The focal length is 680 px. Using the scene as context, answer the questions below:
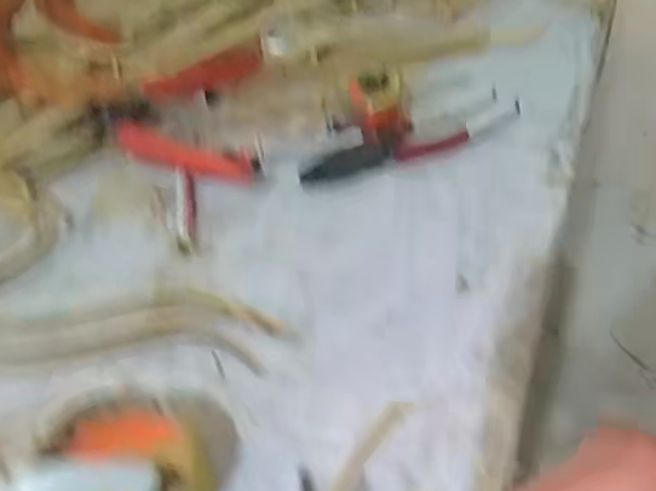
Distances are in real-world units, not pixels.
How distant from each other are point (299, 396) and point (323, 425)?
0.024m

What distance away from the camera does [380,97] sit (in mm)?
533

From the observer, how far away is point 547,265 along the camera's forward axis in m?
0.460

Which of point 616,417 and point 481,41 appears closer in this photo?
point 481,41

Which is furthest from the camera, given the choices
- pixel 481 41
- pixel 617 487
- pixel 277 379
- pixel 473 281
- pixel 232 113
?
pixel 481 41

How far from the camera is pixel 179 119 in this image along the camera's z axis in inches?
22.46

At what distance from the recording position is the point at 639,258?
1.529m

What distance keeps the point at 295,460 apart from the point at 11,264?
245 millimetres

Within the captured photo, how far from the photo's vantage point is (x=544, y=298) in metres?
0.442

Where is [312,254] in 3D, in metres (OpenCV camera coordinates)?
(-0.010, 0.006, 0.455)

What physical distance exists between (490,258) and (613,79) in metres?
1.064

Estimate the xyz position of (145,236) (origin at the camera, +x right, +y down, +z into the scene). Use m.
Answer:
(-0.130, -0.006, 0.483)

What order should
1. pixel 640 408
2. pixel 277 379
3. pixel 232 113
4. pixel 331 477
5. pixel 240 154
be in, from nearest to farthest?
1. pixel 331 477
2. pixel 277 379
3. pixel 240 154
4. pixel 232 113
5. pixel 640 408

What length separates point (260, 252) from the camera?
1.519 feet

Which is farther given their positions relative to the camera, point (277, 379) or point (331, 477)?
point (277, 379)

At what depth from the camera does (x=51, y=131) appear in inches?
21.81

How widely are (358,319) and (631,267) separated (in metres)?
1.289

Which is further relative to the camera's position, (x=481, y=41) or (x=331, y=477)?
(x=481, y=41)

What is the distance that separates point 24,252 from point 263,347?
18.8 cm

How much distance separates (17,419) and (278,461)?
0.152 metres

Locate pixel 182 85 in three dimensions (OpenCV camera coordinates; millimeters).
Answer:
(-126, -138, 585)

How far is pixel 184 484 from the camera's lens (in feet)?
1.050

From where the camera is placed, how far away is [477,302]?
1.447 feet
